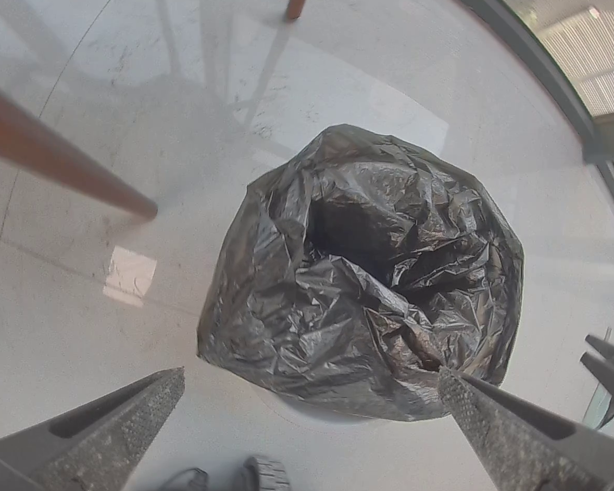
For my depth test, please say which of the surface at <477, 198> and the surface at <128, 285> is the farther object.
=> surface at <128, 285>
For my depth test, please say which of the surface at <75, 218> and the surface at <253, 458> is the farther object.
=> surface at <253, 458>
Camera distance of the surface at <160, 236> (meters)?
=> 0.366
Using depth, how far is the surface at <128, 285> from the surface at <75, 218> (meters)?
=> 0.131
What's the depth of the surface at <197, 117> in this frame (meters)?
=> 0.371
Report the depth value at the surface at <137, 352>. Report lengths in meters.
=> 0.361
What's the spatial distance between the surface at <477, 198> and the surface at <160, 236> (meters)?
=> 0.393
